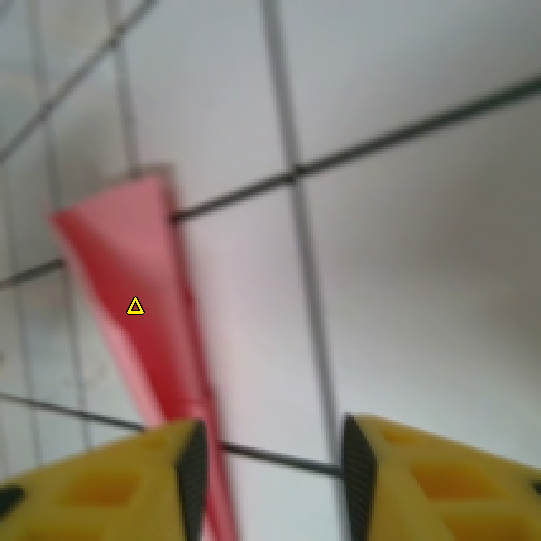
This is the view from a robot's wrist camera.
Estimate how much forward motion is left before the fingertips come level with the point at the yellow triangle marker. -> 11.3 cm
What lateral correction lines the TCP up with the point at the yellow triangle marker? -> Left by 6.3 cm
